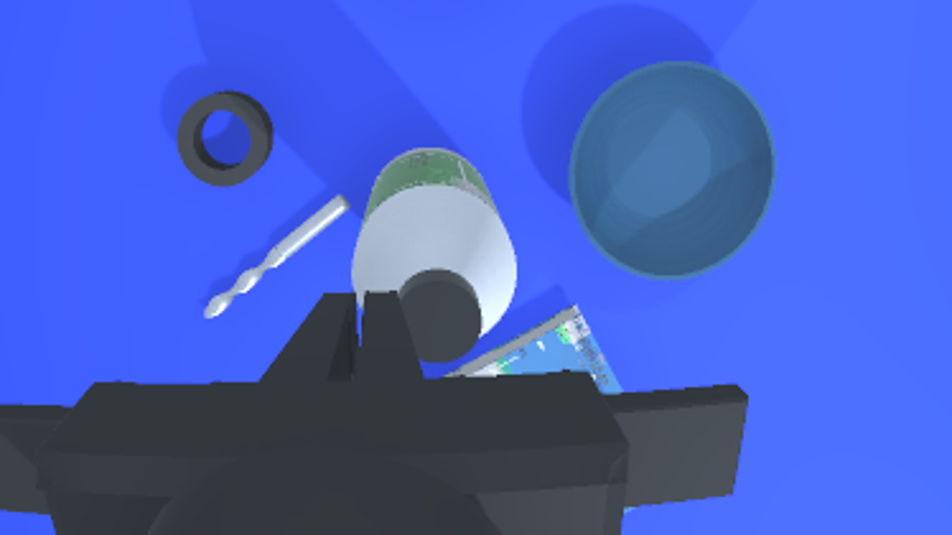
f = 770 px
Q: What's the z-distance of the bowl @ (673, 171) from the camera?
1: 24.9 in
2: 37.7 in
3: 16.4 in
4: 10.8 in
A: 3
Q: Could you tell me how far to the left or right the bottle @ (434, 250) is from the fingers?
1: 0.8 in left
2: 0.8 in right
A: 2
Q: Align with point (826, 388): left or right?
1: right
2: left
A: 1
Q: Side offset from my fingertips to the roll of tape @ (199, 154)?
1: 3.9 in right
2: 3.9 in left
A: 2
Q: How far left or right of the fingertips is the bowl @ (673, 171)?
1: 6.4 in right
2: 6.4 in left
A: 1
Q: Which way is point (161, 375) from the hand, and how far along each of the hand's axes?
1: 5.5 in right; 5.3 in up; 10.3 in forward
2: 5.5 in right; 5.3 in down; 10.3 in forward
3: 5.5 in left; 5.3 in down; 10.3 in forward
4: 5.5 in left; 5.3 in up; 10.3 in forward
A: 3
